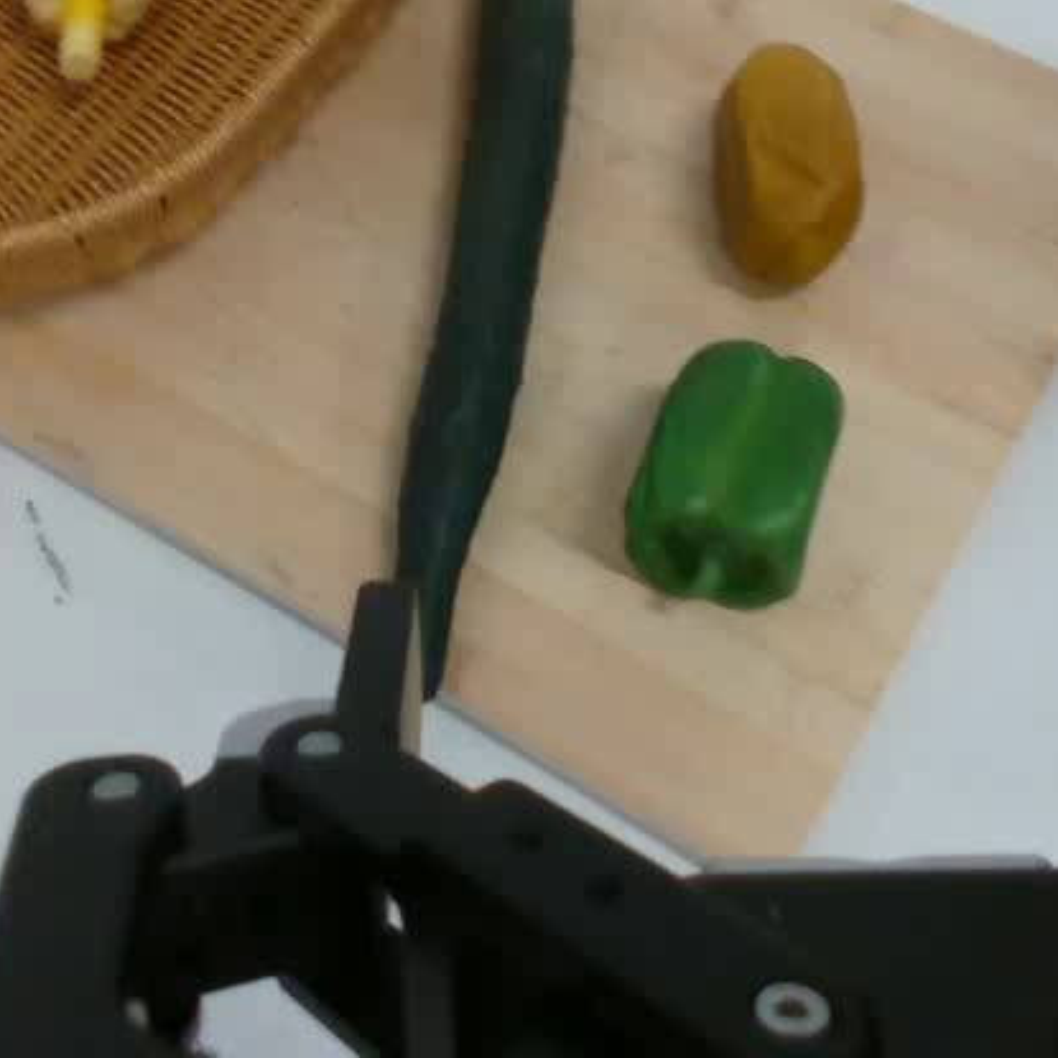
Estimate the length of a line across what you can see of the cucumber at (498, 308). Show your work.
Physical span ≈ 3.3 cm
Edges: (444, 299), (532, 314)
Span in pixels = √((532 − 444)² + (314 − 299)²) = 89 px
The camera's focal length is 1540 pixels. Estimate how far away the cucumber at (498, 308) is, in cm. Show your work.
Depth = focal length × physical span / span in pixels = 1540 × 3.3 / 89 = 57.1 cm
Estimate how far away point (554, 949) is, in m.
0.104
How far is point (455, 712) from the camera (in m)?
0.546
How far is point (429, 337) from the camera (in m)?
0.599
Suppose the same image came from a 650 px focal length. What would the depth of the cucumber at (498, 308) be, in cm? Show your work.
Depth = focal length × physical span / span in pixels = 650 × 3.3 / 89 = 24.1 cm
